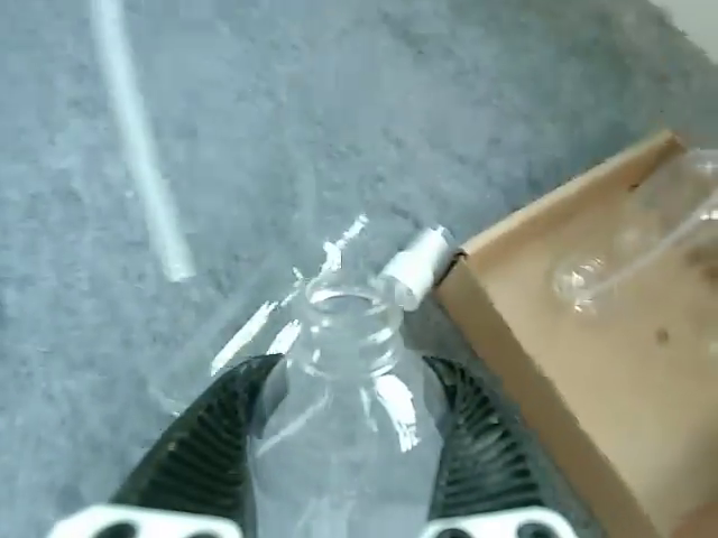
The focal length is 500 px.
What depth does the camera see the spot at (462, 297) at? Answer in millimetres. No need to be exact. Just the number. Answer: 221
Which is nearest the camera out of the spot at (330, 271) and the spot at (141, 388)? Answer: spot at (141, 388)
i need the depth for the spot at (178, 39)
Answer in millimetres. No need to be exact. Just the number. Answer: 283
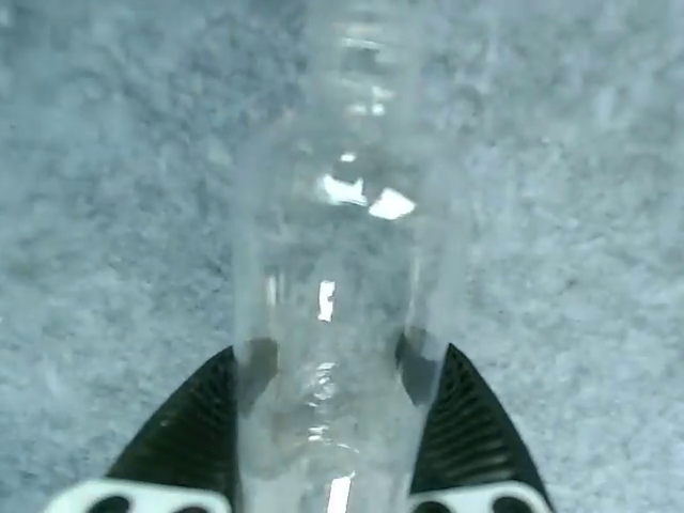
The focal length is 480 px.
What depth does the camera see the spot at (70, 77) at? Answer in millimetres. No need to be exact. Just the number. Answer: 95
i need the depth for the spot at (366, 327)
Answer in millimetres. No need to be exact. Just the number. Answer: 109
